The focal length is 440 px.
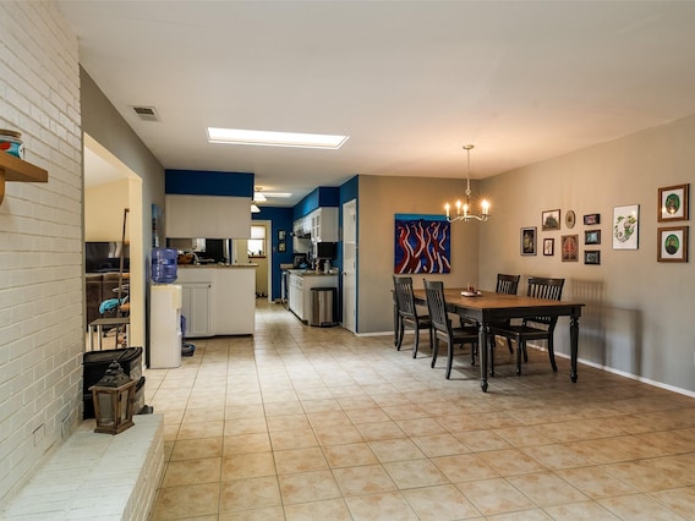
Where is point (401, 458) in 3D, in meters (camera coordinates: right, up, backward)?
(0.33, -1.18, -2.66)

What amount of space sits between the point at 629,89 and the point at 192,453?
3.85m

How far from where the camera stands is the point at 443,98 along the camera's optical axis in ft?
11.0

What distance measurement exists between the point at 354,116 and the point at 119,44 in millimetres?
1895

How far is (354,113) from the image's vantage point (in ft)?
12.2

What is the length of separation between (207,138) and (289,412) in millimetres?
2857

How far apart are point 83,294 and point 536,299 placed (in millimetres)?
4110

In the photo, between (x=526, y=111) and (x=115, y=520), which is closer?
(x=115, y=520)

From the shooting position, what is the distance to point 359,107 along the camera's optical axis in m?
3.56

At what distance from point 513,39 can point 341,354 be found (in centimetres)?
389

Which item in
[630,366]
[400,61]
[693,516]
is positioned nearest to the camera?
[693,516]

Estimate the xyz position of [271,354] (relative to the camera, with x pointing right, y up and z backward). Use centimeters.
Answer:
(-93, -113, -536)

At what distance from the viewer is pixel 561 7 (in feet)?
6.98

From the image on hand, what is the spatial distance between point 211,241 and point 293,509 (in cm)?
546

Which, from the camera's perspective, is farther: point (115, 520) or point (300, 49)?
point (300, 49)

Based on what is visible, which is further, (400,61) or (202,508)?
(400,61)

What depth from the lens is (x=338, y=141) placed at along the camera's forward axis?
4.76 metres

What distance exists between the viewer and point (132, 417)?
231cm

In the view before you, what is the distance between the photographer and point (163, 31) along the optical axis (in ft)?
7.67

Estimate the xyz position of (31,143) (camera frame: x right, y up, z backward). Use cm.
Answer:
(-134, 50, -187)

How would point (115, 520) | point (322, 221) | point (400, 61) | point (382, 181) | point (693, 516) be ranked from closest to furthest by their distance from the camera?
point (115, 520)
point (693, 516)
point (400, 61)
point (382, 181)
point (322, 221)

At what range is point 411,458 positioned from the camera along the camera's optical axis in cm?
266

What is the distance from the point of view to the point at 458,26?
7.53 ft
